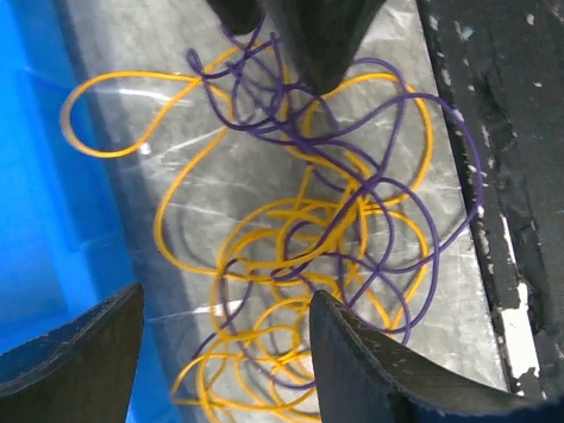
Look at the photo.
The forward distance from the fingertips along the gripper's pointing direction to the black rail near <544, 194> is 5.0 cm.
With the gripper as reference, the black rail near <544, 194> sits to the right.
